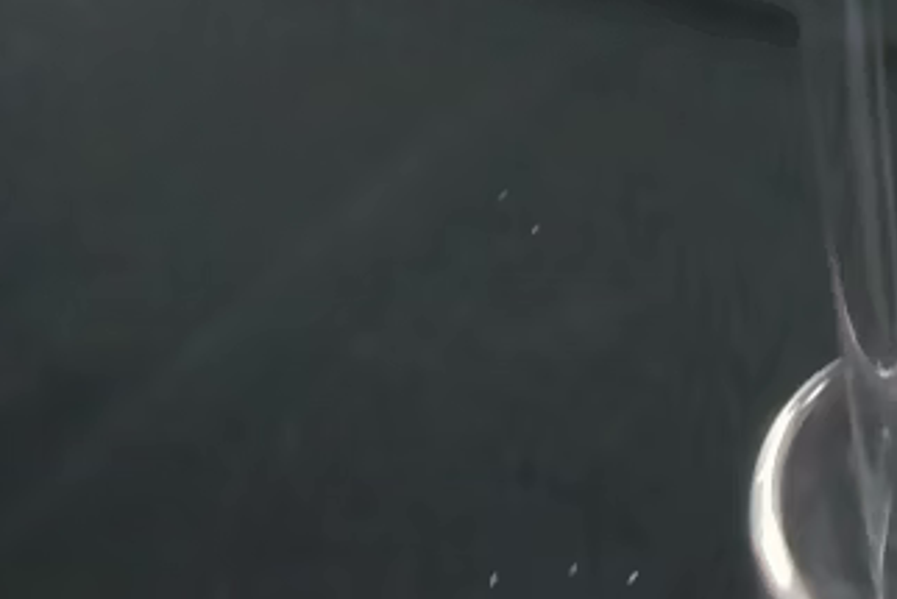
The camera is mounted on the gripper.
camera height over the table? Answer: 26.7 cm
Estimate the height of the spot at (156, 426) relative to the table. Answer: 0.0 cm
